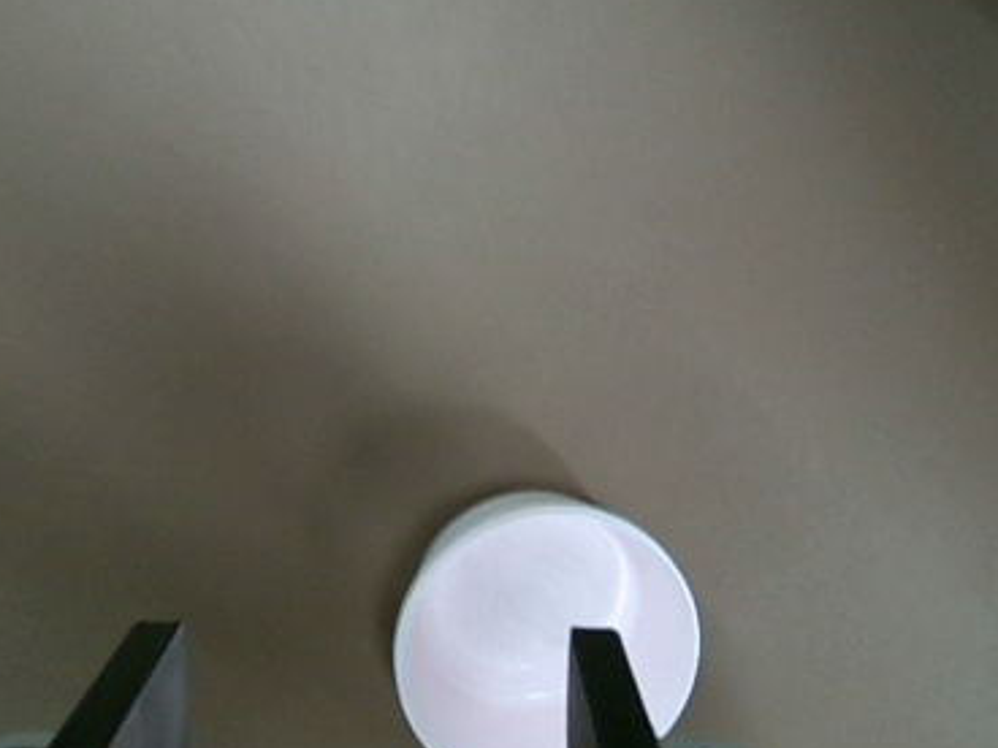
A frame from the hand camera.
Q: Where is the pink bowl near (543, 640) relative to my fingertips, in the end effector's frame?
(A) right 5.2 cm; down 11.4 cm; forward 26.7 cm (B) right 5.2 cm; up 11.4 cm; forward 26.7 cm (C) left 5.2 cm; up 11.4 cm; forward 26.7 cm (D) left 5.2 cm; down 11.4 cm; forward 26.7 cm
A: A
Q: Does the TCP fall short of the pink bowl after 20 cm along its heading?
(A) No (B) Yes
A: B
